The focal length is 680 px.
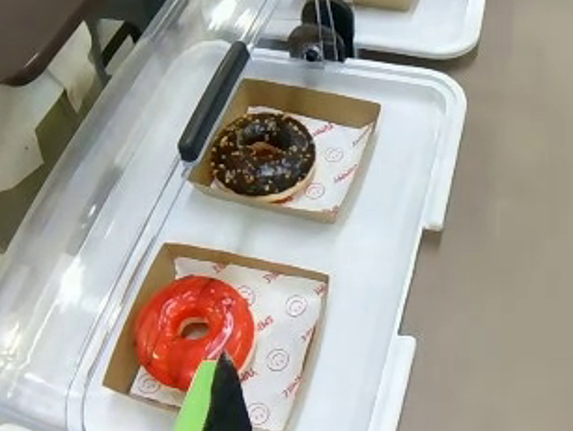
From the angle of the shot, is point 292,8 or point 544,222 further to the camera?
point 292,8

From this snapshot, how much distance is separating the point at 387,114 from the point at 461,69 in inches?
4.16

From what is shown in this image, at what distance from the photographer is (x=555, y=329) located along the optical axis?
488 millimetres

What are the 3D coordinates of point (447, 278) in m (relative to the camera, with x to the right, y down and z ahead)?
(0.126, 0.051, 0.524)

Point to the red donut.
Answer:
(195, 327)

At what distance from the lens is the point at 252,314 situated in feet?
1.625

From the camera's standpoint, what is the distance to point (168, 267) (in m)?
0.526

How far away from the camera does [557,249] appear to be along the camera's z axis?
0.526 meters

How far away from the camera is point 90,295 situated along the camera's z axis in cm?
35.9

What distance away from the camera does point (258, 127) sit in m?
0.590

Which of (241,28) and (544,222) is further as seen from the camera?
(544,222)

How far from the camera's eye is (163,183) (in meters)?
0.390

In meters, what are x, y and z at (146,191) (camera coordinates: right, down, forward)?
(-0.080, -0.013, 0.383)

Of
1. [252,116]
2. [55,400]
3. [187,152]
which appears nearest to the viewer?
[55,400]

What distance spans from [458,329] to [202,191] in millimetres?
234

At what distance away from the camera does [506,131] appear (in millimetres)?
601

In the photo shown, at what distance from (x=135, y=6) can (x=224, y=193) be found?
1.234 meters

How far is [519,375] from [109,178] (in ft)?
1.047
